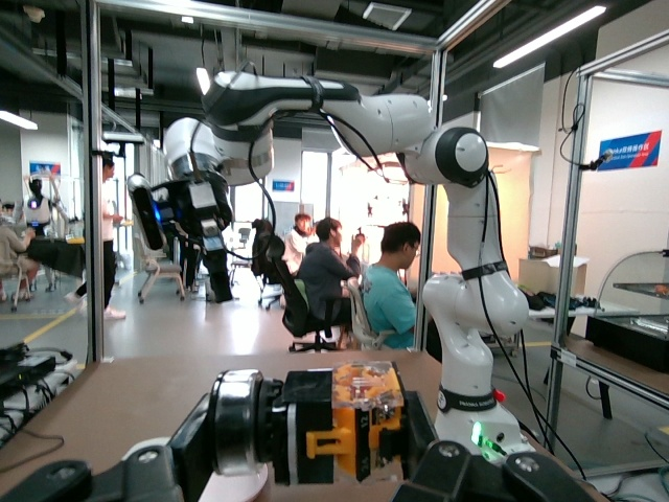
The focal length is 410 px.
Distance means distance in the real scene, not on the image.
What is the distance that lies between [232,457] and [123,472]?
0.034m

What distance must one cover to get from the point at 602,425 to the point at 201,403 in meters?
3.142

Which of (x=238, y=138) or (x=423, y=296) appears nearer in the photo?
(x=238, y=138)

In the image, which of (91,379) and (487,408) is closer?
(487,408)

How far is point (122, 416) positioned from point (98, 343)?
0.423 meters

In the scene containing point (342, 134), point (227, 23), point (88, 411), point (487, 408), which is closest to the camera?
point (342, 134)

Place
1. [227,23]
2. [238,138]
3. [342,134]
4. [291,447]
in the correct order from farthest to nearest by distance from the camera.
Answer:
[227,23] → [342,134] → [238,138] → [291,447]

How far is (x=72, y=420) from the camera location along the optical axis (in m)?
0.977

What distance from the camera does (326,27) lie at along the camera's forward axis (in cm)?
139.1

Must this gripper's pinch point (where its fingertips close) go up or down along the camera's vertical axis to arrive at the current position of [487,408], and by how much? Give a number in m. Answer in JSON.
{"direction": "down", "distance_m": 0.271}

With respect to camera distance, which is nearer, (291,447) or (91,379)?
(291,447)

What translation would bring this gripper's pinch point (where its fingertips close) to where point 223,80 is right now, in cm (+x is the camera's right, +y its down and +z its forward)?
(-13.4, -28.4, 34.5)

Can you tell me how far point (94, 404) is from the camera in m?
1.065

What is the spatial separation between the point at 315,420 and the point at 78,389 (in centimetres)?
129.5

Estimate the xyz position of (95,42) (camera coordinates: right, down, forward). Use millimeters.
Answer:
(-732, -645, 1214)

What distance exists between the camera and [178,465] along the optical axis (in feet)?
0.383

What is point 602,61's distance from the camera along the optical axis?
159.5 centimetres

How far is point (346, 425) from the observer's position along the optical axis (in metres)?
0.129

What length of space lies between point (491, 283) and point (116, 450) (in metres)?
0.866

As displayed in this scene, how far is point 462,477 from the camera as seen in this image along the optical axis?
0.099 meters

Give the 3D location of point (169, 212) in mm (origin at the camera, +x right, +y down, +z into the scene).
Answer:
(-216, -55, 519)

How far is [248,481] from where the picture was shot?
763 mm

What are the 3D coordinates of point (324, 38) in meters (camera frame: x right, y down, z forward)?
(-0.047, -0.769, 1.424)

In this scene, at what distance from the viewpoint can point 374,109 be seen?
2.023ft

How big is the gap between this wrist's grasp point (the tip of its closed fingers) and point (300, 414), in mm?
37

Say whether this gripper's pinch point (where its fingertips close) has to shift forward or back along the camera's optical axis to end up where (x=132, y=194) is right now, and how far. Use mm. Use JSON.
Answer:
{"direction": "forward", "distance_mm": 345}

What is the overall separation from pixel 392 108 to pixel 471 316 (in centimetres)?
44.8
